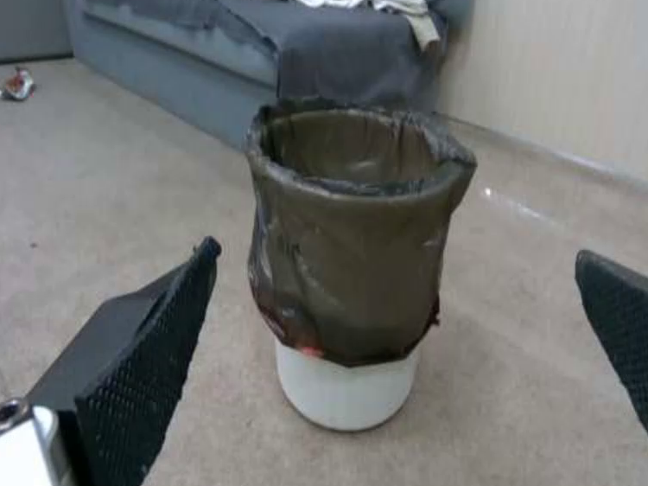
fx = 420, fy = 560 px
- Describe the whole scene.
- A white bin lined with a dark plastic bag stands on a beige floor between two black gripper fingers. Behind it is a low blue-grey piece of furniture with dark fabric draped over it, next to a pale wall. A small crumpled item lies on the floor at the far left.
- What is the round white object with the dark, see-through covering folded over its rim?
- It is a trash can with a bag in it.
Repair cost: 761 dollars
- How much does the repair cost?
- The repair costs 761 dollars.
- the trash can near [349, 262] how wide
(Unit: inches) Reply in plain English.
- Around 8.8 in, I'd say.
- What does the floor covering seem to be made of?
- It looks like a beige sheet material such as vinyl or linoleum.
